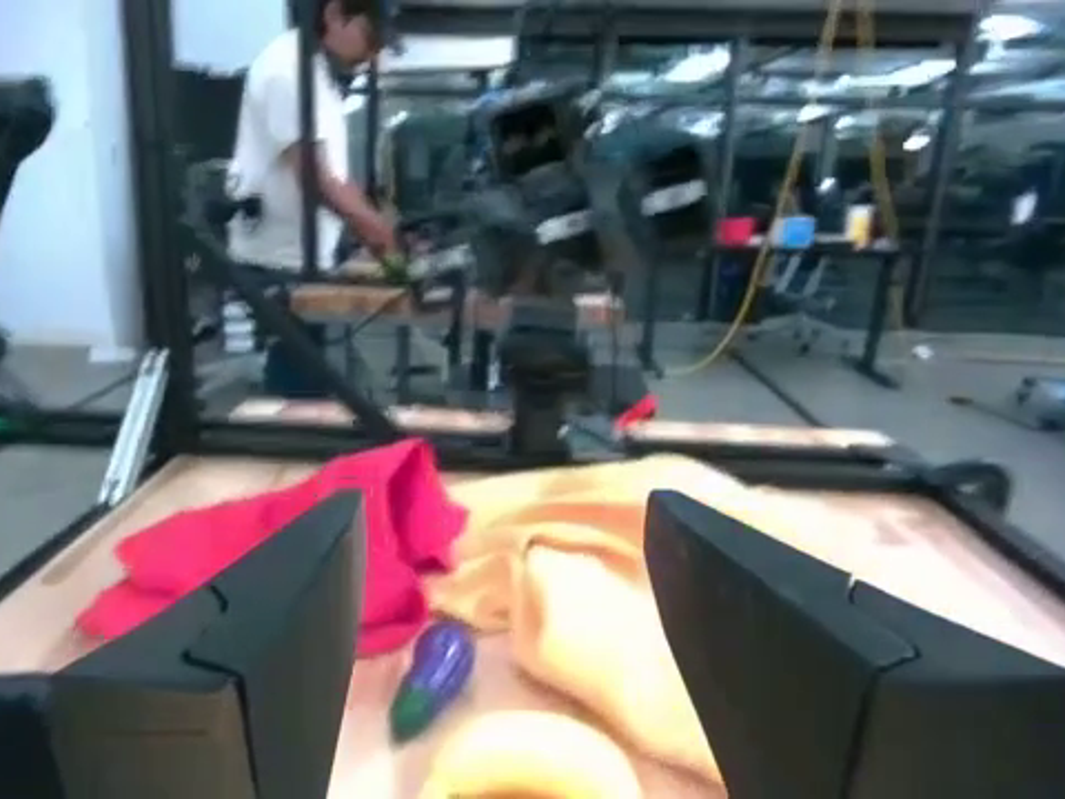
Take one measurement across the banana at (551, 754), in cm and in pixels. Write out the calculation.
Actual size ≈ 8.7 cm
Edge pixels: (435, 754), (624, 754)
Size in the image = 624 − 435 = 189 px
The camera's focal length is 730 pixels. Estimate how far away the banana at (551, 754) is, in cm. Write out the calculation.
Depth = focal length × actual size / size in the image = 730 × 8.7 / 189 = 33.6 cm
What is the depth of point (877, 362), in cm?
415.7
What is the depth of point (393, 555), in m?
0.458
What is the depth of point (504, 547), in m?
0.502
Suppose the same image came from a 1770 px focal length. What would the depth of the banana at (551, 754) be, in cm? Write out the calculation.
Depth = focal length × actual size / size in the image = 1770 × 8.7 / 189 = 81.5 cm
